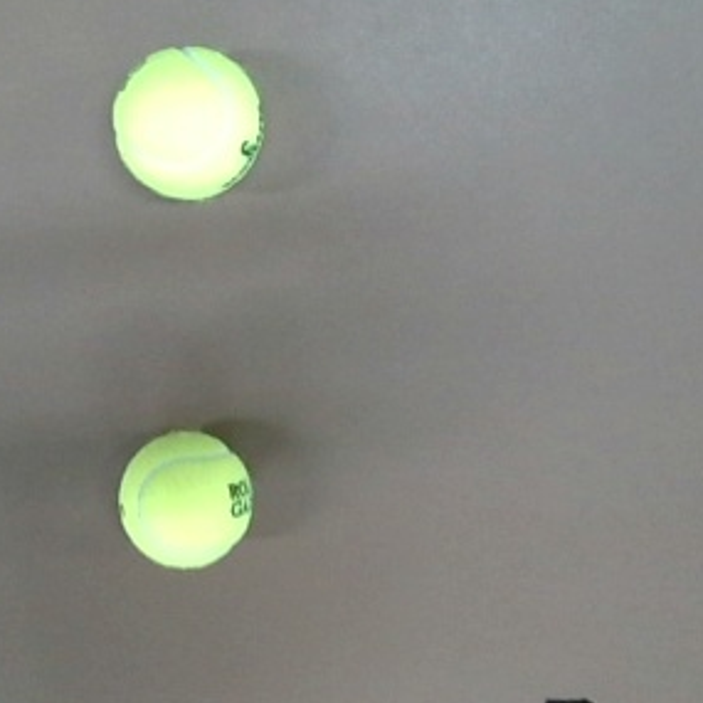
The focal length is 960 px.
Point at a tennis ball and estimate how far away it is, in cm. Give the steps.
Pixel: (186, 109)
Endpoints: (188, 48), (188, 198)
Apparent size = 198 − 48 = 150 px
Actual size ≈ 6.5 cm
Depth = focal length × actual size ÷ apparent size = 960 × 6.5 ÷ 150 = 41.6 cm
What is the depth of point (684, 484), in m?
0.513
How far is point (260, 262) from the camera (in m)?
0.483
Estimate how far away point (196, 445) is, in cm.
47.7
